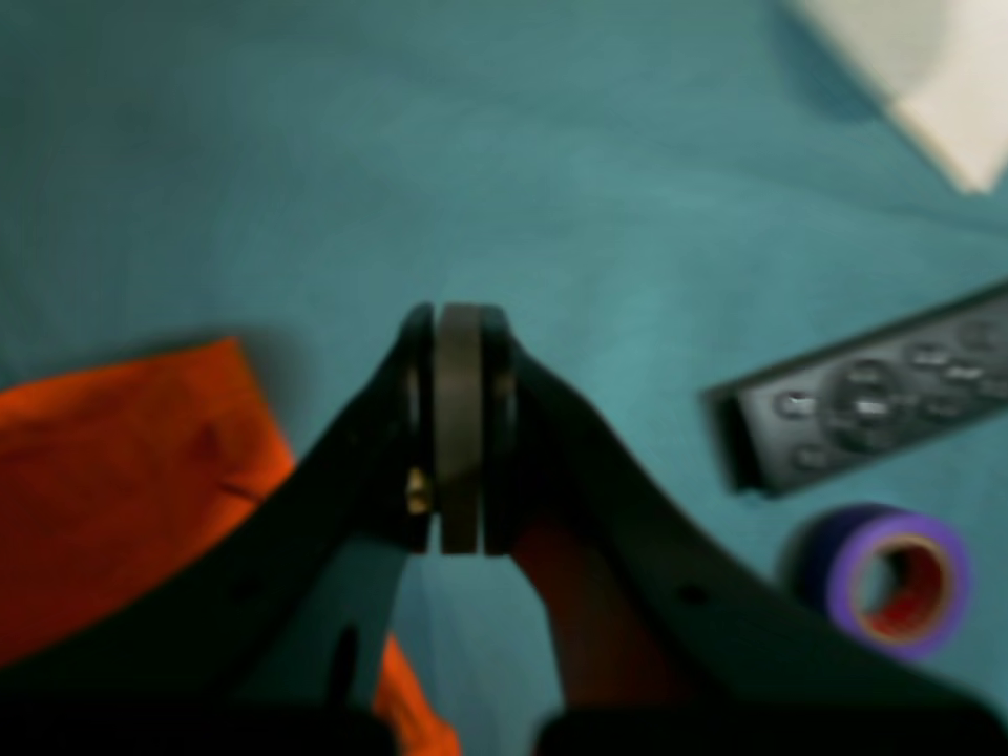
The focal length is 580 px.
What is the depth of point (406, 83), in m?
0.17
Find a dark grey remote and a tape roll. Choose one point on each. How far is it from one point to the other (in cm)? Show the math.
Dark grey remote: at (921, 379), depth ≈ 18.6 cm
Tape roll: at (895, 579), depth ≈ 20.3 cm
Gap across the image ≈ 7.1 cm
Depth gap = 20.3 − 18.6 = 1.7 cm
Straight-line distance = √(gap across the image² + depth gap²) = √(7.1² + 1.7²) = 7.3 cm
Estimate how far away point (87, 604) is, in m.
0.17
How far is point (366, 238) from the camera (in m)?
0.17
